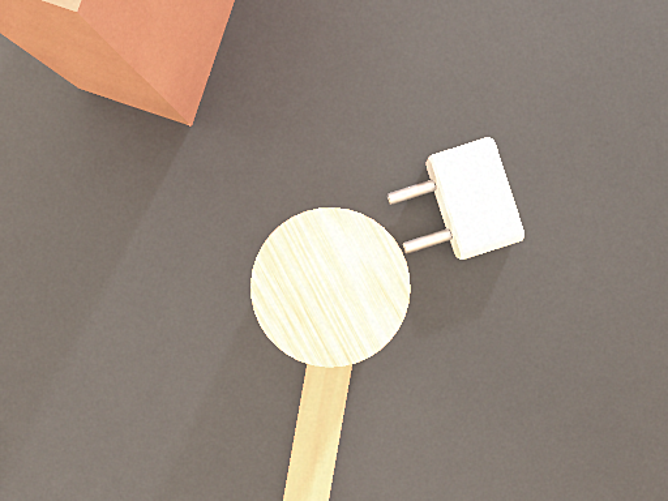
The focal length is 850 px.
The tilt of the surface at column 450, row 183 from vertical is 90 degrees.
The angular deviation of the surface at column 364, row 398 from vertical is 90 degrees.
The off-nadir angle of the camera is 1 degree.
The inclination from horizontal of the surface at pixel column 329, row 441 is 0 degrees.
